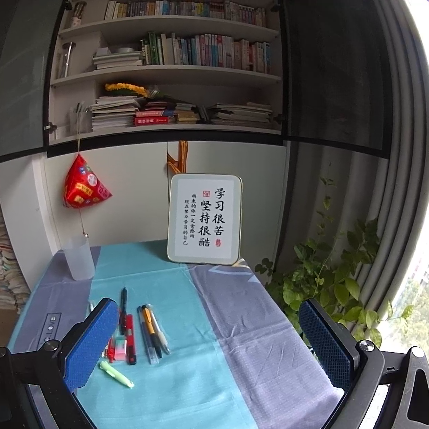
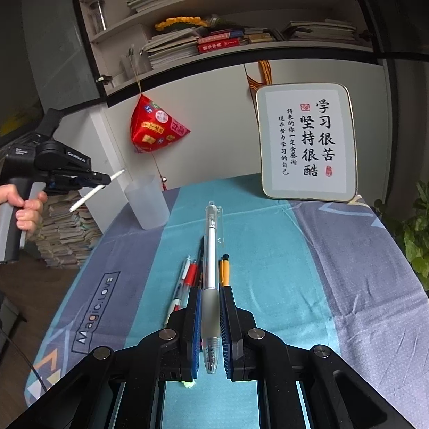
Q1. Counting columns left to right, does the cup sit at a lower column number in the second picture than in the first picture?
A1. no

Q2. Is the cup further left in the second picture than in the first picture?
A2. no

